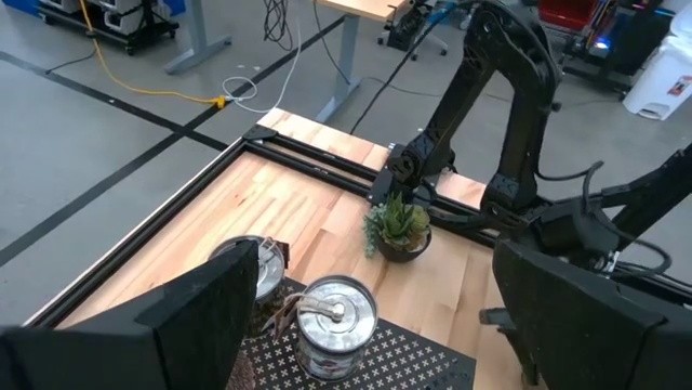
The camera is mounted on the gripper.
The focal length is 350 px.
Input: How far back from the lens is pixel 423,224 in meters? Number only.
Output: 0.61
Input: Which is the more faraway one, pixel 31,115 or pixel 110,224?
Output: pixel 31,115
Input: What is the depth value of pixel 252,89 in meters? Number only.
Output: 2.62
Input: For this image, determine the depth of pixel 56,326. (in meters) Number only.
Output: 0.49
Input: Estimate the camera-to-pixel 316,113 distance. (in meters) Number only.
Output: 2.52
